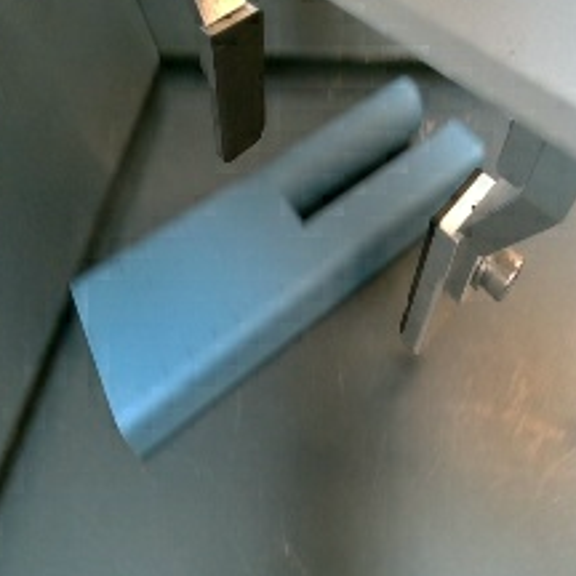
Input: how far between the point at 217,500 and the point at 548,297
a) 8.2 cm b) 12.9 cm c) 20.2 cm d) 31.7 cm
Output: b) 12.9 cm
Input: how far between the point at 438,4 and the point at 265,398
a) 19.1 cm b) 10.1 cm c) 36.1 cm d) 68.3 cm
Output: b) 10.1 cm
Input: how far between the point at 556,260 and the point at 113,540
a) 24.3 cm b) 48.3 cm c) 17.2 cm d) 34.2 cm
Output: c) 17.2 cm
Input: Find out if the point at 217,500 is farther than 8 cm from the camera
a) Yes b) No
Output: a) Yes
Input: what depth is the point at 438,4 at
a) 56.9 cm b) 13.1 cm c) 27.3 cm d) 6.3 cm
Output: d) 6.3 cm
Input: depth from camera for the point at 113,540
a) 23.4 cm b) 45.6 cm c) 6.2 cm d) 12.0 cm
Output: d) 12.0 cm
